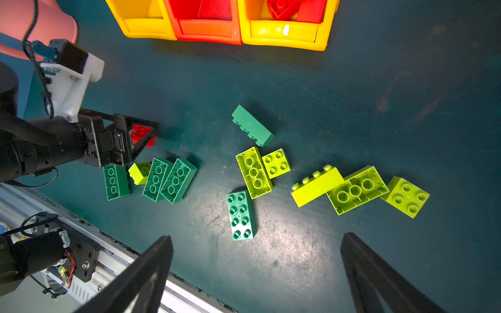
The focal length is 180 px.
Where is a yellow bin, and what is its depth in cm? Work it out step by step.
Position in the image: (263, 30)
Endpoints: (240, 25), (331, 25)
Span in the image = 331 - 240 = 91 px
Physical span ≈ 11.8 cm
Depth = focal length × physical span / span in the image = 180 × 11.8 / 91 = 23.3 cm
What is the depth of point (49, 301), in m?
0.388
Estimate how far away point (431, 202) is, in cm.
21.5
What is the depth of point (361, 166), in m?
0.238
